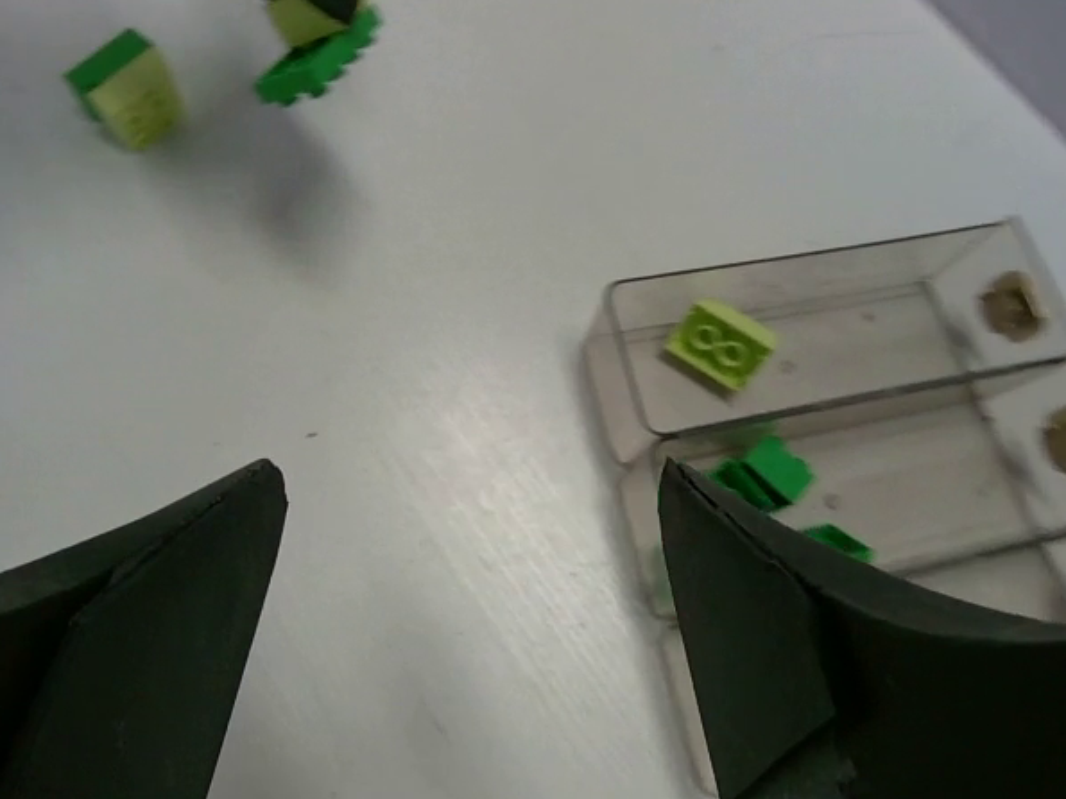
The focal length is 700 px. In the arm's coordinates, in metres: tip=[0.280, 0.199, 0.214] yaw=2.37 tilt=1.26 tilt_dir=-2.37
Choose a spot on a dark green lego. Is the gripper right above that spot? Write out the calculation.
Dark green lego: at (307, 68)
Spot straight below the gripper: (445, 588)
Offset right in the picture ~ -0.065 m
Offset up in the picture ~ 0.183 m
Picture right, in the arm's axes = (cos(yaw), sin(yaw)) = (cos(2.37), sin(2.37)) = (-0.717, 0.697)
Picture up, in the arm's axes = (-sin(yaw), cos(yaw)) = (-0.697, -0.717)
Move = offset right * picture right + offset up * picture up = -0.065 * (-0.717, 0.697) + 0.183 * (-0.697, -0.717) = (-0.081, -0.177) m
Goal = tip + move = (0.280, 0.199) + (-0.081, -0.177) = (0.199, 0.022) m
Length of the move = sqrt((-0.081)**2 + (-0.177)**2) = 0.195 m
Lined up (within 0.02 m)? 0.195 >= 0.02, so no
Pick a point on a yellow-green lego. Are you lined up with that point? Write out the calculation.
Yellow-green lego: at (717, 341)
Spot straight below the gripper: (445, 588)
Offset right in the picture ~ 0.136 m
Offset up in the picture ~ 0.125 m
Picture right, in the arm's axes = (cos(yaw), sin(yaw)) = (cos(2.37), sin(2.37)) = (-0.717, 0.697)
Picture up, in the arm's axes = (-sin(yaw), cos(yaw)) = (-0.697, -0.717)
Move = offset right * picture right + offset up * picture up = 0.136 * (-0.717, 0.697) + 0.125 * (-0.697, -0.717) = (-0.185, 0.005) m
Goal = tip + move = (0.280, 0.199) + (-0.185, 0.005) = (0.095, 0.204) m
Length of the move = sqrt((-0.185)**2 + 0.005**2) = 0.185 m
Lined up (within 0.02 m)? 0.185 >= 0.02, so no
